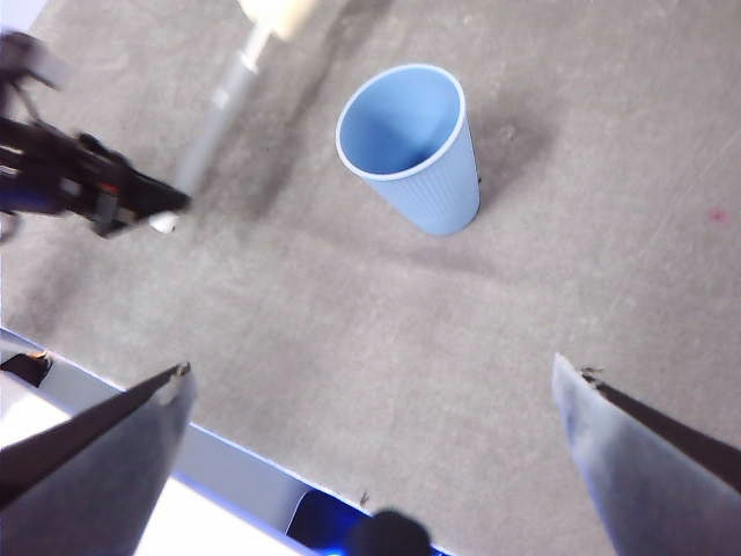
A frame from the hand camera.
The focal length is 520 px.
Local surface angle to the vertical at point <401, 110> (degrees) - 3 deg
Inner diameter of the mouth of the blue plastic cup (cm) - 7.5 centimeters
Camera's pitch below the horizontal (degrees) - 59 deg
